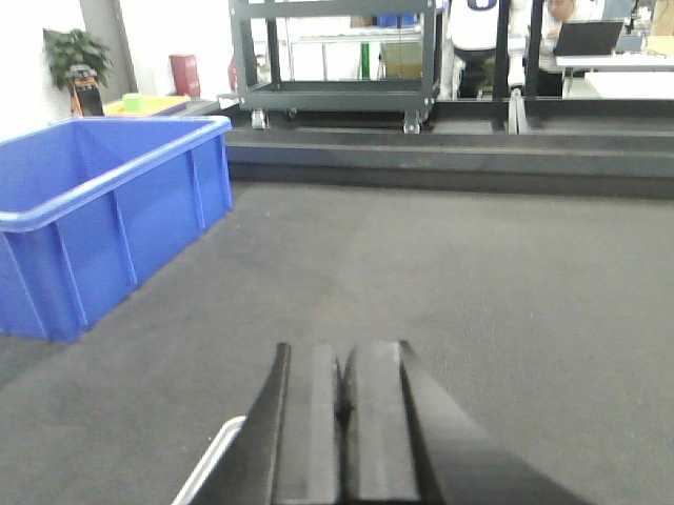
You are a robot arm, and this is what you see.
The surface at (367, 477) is 30.5 centimeters above the table.
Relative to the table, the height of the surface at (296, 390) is 30.4 centimeters.
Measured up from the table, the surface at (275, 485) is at 30.8 centimeters.
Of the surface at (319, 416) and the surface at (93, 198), the surface at (319, 416) is higher.
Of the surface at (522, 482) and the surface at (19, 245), the surface at (19, 245) is lower.
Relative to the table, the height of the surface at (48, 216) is 16.4 centimeters.
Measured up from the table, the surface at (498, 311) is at 0.0 centimeters.
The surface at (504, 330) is 0.0 centimeters above the table.
